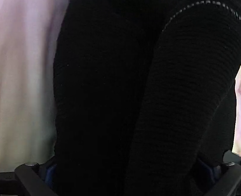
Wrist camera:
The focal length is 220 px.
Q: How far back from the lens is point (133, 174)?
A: Point (133, 174) has a depth from the camera of 95 millimeters.
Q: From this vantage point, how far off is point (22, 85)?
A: Point (22, 85) lies at roughly 135 millimeters from the camera.
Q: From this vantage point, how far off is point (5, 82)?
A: As far as I can tell, point (5, 82) is 125 millimeters from the camera.
